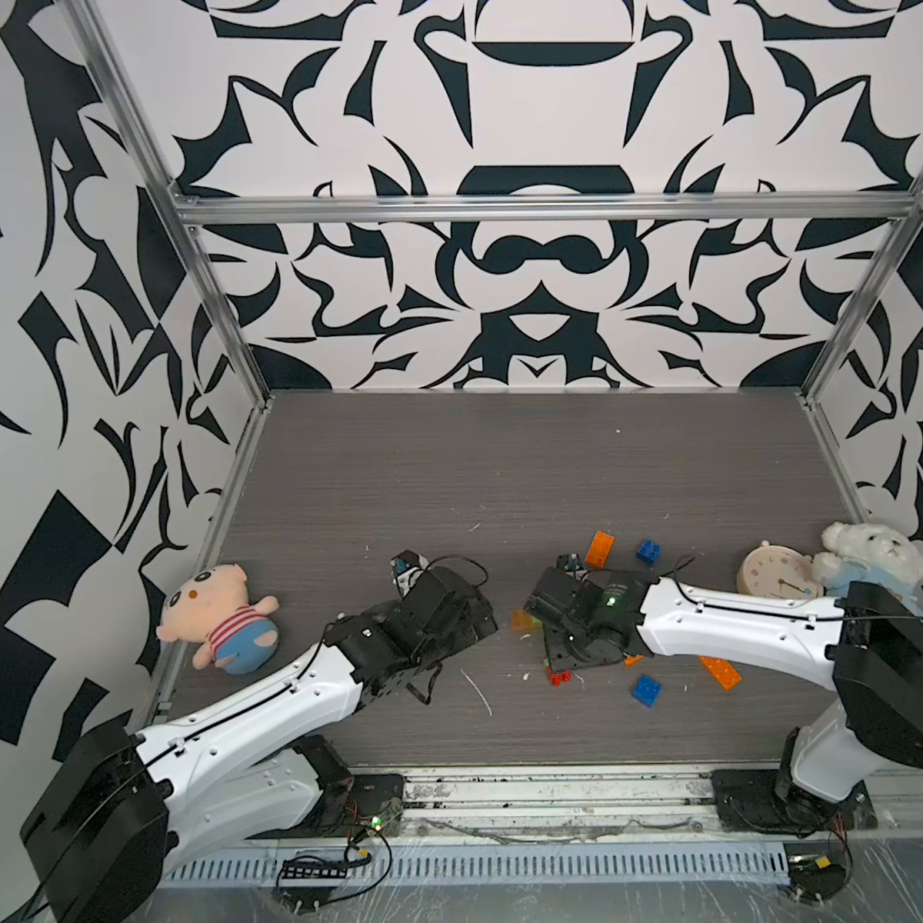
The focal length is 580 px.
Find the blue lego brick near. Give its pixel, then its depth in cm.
(647, 689), 83.1 cm
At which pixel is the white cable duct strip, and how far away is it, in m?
(634, 863), 0.719 m
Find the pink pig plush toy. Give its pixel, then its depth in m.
(234, 632), 0.822 m
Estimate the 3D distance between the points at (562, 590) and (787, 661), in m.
0.243
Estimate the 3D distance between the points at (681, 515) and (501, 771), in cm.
51.6
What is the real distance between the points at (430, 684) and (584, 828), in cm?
27.6
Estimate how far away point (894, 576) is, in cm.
87.2
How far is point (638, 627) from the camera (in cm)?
56.9
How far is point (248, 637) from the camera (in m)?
0.829
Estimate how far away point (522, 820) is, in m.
0.744
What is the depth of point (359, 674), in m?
0.551
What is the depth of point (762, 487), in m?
1.113
